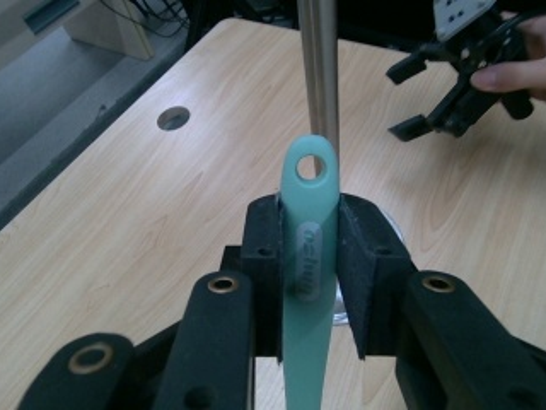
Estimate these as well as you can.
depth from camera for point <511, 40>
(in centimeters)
31.1 centimeters
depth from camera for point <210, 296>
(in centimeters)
6.8 centimeters
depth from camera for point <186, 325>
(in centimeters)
6.1 centimeters
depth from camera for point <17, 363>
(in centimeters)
36.7 centimeters
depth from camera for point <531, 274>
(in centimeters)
33.8 centimeters
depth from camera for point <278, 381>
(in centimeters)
32.2 centimeters
